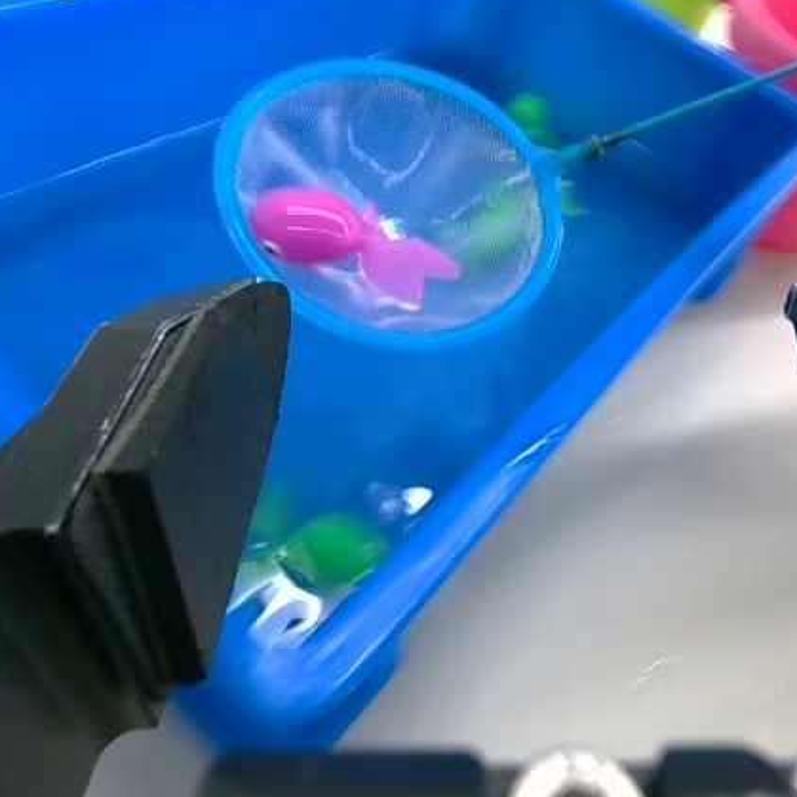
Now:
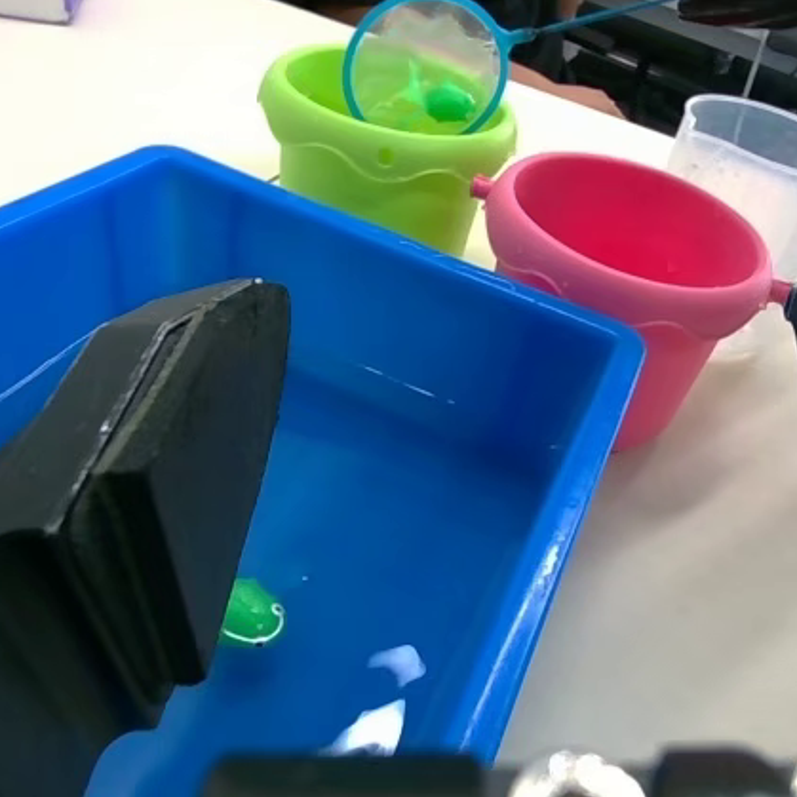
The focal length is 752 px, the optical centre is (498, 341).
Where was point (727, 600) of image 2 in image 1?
out of view
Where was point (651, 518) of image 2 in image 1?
out of view
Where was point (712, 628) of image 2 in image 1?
out of view
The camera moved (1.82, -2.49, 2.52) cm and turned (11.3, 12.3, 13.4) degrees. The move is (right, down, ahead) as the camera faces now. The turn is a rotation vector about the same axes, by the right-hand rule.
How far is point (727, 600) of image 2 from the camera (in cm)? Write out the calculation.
Match in image 1: out of view, so can't triangulate
Estimated depth: about 26.8 cm
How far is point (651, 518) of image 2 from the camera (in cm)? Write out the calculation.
Match in image 1: out of view, so can't triangulate
Estimated depth: about 29.3 cm
